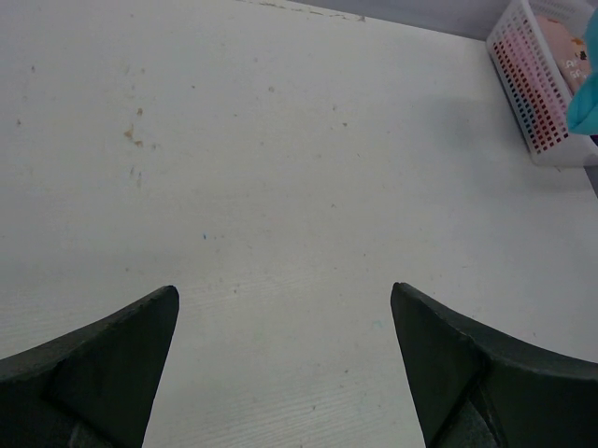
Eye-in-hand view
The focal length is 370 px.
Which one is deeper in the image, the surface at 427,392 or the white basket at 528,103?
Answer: The white basket at 528,103 is more distant.
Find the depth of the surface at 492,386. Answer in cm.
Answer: It's roughly 7.2 cm from the lens.
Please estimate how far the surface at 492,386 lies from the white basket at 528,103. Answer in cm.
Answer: It's about 69.7 cm.
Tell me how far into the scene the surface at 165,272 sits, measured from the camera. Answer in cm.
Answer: 34.5 cm from the camera.
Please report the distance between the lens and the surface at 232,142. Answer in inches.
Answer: Close to 16.4 in.
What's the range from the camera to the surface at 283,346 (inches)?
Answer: That's 14.4 in.
